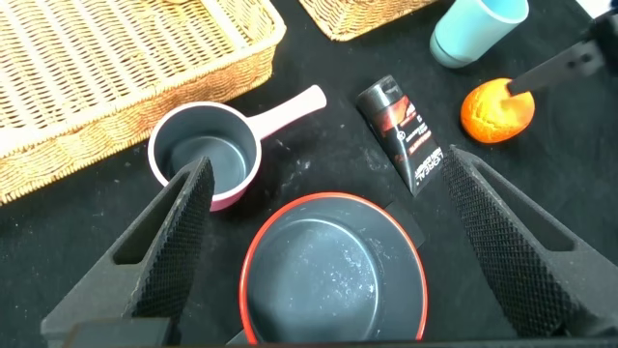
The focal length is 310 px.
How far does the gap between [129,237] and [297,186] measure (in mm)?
241

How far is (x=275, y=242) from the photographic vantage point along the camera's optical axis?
0.958 ft

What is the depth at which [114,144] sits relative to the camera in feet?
0.891

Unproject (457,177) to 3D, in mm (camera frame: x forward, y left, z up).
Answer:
(115, -57, -2)

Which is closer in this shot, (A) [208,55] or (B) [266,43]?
(B) [266,43]

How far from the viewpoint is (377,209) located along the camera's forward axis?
26.1 cm

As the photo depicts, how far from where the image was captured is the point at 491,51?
47.8 cm

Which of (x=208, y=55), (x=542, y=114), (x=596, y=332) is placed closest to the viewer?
(x=596, y=332)

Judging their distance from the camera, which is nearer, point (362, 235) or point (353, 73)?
point (362, 235)

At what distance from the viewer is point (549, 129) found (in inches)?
17.82

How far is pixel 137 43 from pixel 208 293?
259 millimetres

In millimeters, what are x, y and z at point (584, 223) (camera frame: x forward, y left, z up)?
(404, -369, -67)

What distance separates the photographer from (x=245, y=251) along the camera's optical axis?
28.2 centimetres

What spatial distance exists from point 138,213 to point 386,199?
244 mm

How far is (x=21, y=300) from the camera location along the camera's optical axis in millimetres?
229

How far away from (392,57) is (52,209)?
411mm

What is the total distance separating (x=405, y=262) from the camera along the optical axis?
265mm

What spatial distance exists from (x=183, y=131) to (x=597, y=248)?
0.514m

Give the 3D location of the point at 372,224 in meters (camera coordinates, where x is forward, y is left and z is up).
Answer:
(0.280, -0.062, -0.046)

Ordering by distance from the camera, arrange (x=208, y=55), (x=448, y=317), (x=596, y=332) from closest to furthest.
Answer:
1. (x=596, y=332)
2. (x=448, y=317)
3. (x=208, y=55)

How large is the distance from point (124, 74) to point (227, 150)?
12.6cm

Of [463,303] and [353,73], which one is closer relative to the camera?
[463,303]

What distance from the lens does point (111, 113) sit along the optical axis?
23.1cm
